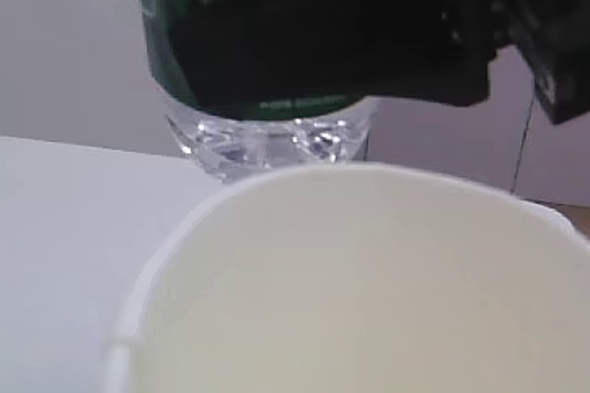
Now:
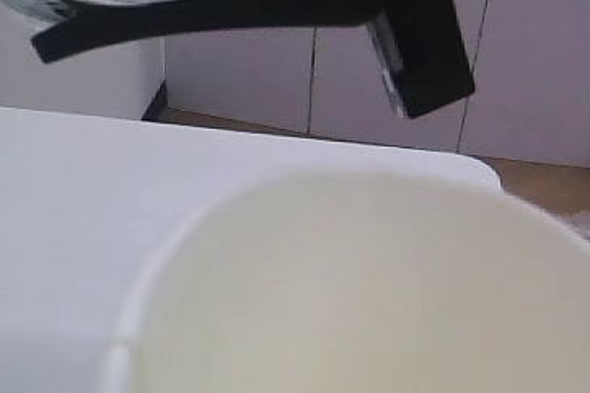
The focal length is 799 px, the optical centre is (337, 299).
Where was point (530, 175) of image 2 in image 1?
[582, 218]
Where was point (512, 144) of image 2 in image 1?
[566, 190]
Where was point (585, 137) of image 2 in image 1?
out of view
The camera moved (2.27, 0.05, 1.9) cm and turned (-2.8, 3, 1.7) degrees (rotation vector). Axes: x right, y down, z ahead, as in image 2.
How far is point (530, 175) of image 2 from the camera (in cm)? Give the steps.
Same point in image 1: (582, 218)
Lens distortion: small
Without the rotation = (582, 218) rotated by (2.8, -3, -1.7) degrees = (535, 173)
Shift in x = 535 - 530 = 5 px, too small to triangulate
Depth ≈ 211.0 cm
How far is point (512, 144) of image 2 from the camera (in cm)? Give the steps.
Same point in image 1: (566, 190)
Lens distortion: small
Without the rotation = (566, 190) rotated by (2.8, -3, -1.7) degrees = (519, 146)
Shift in x = 519 - 512 = 7 px, too small to triangulate
Depth ≈ 209.9 cm
